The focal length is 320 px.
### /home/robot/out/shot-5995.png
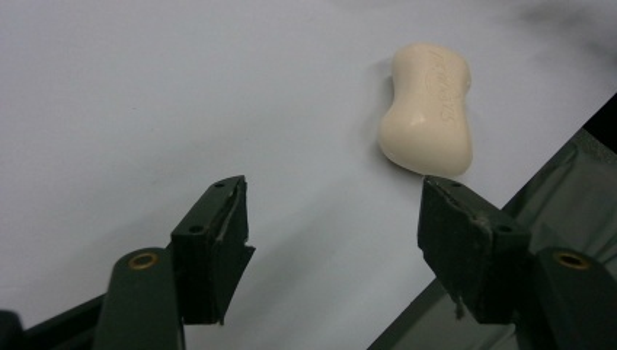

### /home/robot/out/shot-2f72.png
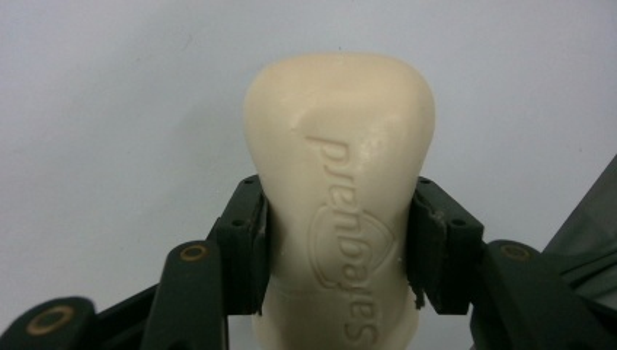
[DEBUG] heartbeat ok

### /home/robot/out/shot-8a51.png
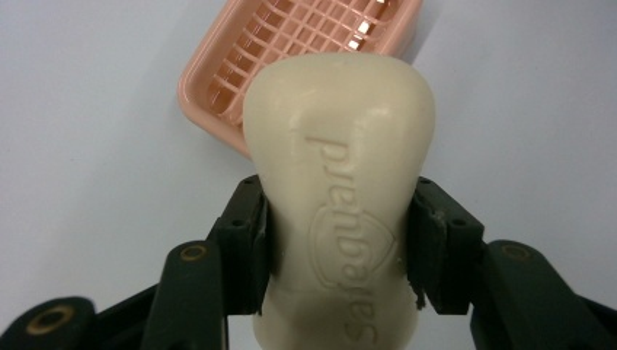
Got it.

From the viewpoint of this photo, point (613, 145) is 6.7 inches away.
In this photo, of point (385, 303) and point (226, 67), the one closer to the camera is point (385, 303).
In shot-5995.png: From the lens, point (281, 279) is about 5.8 inches away.
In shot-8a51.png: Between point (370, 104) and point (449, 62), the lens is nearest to point (370, 104).
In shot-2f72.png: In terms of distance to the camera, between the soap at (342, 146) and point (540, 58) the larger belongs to point (540, 58).
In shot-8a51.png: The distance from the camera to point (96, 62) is 8.0 inches.
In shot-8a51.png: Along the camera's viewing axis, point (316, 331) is 3.1 inches out.
